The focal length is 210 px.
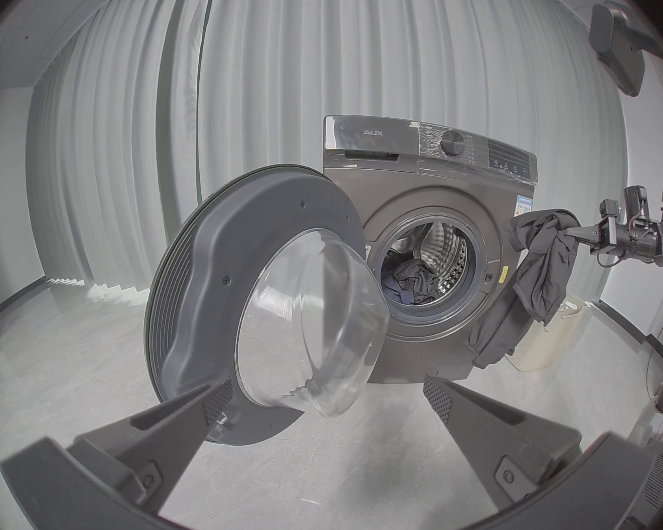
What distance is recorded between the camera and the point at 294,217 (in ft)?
0.765

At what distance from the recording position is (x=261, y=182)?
0.629ft

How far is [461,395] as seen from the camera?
6.4cm

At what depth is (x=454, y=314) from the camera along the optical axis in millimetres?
564

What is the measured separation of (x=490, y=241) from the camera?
1.585 feet

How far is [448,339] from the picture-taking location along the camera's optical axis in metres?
0.595

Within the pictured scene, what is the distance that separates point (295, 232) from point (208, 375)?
181mm

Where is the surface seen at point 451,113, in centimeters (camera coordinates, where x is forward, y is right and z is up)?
(80.4, 60.0, 76.4)

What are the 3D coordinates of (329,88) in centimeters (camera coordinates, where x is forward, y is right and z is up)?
(78.9, -0.1, 83.4)

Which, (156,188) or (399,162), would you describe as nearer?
(399,162)

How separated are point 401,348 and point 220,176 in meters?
1.136

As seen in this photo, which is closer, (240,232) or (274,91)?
(240,232)

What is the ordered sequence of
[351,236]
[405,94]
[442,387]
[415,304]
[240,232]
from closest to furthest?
[442,387], [240,232], [351,236], [415,304], [405,94]

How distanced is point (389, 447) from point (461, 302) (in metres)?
0.488

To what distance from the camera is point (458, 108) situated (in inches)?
32.28

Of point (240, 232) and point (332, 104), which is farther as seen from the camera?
point (332, 104)

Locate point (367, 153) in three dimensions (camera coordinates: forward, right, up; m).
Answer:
(0.422, 0.080, 0.248)

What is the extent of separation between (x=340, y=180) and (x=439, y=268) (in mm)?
505

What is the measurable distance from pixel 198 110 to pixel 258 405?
127.2cm

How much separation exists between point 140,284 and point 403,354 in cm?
157.4

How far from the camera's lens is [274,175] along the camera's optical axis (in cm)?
20.5

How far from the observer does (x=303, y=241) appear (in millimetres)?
255

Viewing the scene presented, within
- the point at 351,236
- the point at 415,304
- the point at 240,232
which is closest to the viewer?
the point at 240,232
